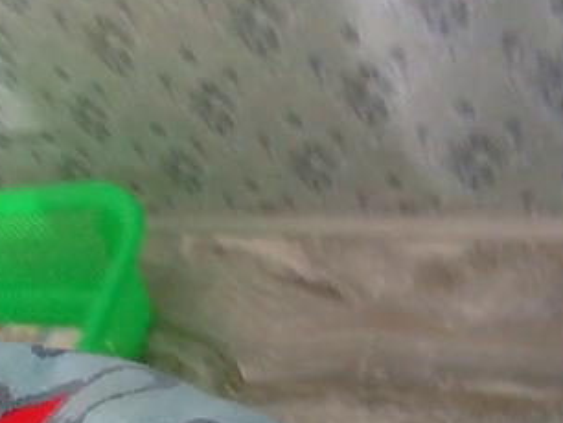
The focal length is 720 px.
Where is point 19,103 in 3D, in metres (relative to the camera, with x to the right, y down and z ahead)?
(-0.222, -0.092, 0.593)

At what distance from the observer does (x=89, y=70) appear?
21.24 inches

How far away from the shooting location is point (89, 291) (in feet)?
1.870

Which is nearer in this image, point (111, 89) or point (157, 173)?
point (111, 89)

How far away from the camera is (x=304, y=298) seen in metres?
0.514

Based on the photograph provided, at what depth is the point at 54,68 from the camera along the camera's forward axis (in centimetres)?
54.8

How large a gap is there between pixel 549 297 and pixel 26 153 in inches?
17.73

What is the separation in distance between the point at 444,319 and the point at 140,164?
11.18 inches

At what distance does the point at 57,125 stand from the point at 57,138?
1.7 centimetres

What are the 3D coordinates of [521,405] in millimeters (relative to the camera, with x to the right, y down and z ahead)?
(132, 109, 415)

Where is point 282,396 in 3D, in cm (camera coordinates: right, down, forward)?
(0.0, 12.0, 46.4)

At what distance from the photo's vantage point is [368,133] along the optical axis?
51.1 cm

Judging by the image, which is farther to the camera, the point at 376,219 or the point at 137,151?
the point at 137,151

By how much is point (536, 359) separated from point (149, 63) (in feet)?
1.049

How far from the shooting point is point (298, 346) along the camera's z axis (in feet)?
1.595

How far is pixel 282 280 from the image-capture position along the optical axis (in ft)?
1.740

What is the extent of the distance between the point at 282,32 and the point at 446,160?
14.4 centimetres

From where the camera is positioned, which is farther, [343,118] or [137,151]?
[137,151]

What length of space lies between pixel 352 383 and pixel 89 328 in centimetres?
16.8

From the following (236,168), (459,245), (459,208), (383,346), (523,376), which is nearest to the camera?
(523,376)

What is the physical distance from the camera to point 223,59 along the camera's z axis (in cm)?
49.6

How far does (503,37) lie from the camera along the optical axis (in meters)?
0.429

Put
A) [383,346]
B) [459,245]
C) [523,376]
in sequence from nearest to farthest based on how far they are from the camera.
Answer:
[523,376] → [383,346] → [459,245]
